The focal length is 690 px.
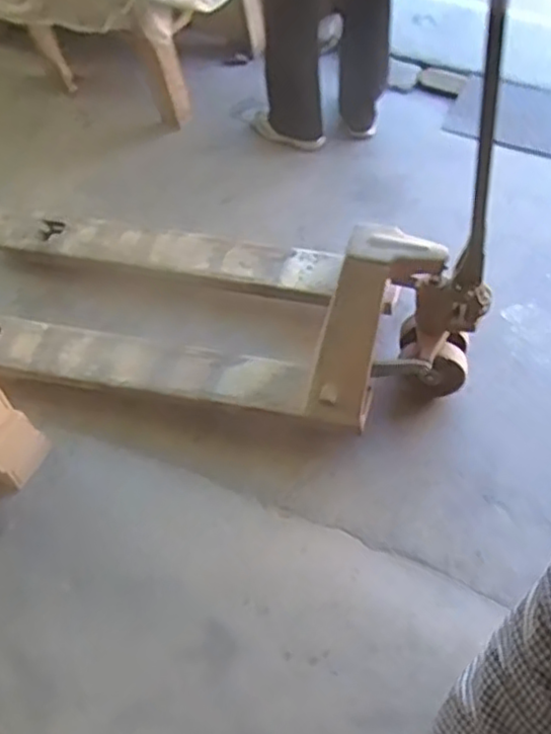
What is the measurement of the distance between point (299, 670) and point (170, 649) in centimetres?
26.0

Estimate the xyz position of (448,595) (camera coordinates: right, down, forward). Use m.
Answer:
(0.363, 0.485, 1.365)

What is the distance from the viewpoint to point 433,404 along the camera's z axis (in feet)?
5.218

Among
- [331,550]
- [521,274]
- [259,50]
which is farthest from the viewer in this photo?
[259,50]

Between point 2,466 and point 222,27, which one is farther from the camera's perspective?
point 222,27

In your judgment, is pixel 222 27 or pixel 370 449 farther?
pixel 222 27

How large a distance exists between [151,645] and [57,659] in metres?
0.190

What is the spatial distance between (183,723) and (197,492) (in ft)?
1.602

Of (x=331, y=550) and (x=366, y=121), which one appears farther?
(x=366, y=121)

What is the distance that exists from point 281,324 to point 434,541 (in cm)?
67.9

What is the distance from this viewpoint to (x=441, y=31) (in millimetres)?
2153

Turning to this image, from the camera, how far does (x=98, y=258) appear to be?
190.1cm

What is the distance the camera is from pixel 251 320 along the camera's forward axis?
184.1cm

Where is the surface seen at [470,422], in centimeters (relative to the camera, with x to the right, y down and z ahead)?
(46.3, 13.6, 158.2)

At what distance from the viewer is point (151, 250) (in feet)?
6.114

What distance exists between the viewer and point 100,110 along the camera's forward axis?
237.1 cm

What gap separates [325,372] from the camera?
1.515 m

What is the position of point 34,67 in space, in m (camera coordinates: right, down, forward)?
(-0.760, -0.948, 2.591)

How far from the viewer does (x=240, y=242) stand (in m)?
1.880

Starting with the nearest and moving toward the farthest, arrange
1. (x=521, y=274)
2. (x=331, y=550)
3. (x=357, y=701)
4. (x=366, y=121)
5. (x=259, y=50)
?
(x=357, y=701) < (x=331, y=550) < (x=521, y=274) < (x=366, y=121) < (x=259, y=50)

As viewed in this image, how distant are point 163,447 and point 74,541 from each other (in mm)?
287

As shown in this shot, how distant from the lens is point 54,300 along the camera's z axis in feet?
6.441

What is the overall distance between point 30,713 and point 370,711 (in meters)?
0.654
